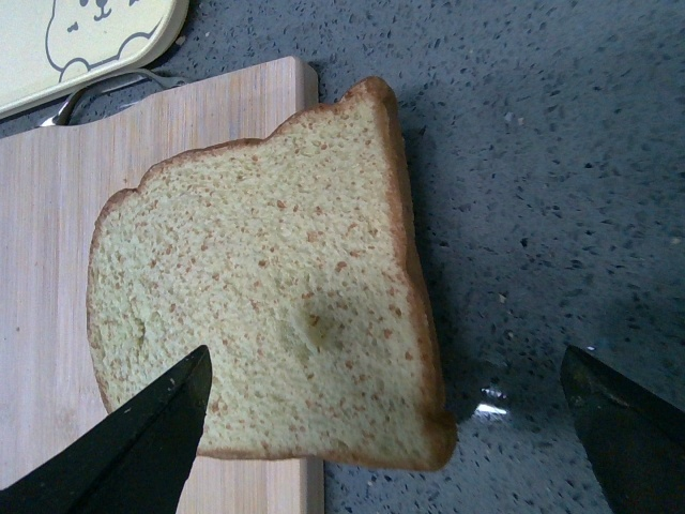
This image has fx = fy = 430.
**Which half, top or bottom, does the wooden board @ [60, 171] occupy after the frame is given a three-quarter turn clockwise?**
bottom

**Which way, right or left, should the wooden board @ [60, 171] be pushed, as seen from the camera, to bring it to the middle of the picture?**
right

